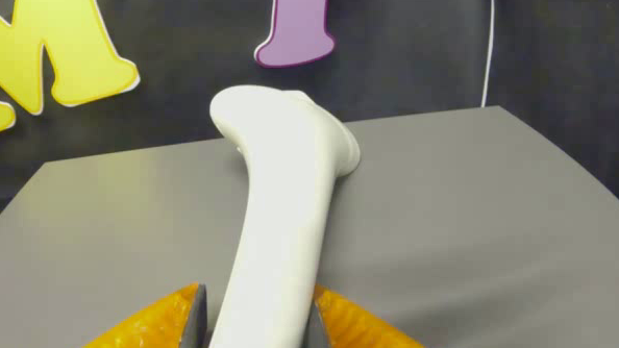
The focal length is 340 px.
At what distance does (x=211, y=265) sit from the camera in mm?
172

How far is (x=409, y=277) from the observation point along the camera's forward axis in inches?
6.25

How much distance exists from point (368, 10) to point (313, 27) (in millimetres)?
98

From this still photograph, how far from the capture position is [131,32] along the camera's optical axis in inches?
15.99

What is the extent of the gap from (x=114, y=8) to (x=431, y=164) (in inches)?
18.80

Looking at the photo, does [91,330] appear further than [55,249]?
No

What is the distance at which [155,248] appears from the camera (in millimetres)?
183

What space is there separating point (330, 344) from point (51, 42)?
1.831ft

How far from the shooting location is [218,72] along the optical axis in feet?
1.611

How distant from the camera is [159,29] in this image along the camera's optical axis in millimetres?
419

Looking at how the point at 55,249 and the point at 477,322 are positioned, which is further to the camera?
the point at 55,249

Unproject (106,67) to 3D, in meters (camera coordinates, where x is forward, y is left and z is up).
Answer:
(0.422, 0.306, 0.188)

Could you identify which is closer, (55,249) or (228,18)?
(55,249)

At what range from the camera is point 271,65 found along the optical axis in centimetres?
50.8

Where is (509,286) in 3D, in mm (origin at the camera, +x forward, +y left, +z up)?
(143, -107, -67)

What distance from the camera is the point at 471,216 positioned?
19.3 centimetres

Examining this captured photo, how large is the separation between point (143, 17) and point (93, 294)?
0.443 metres

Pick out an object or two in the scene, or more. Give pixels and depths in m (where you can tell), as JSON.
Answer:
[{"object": "grey worktop", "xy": [519, 216], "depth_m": 0.187}, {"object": "garment steamer", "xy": [275, 235]}]
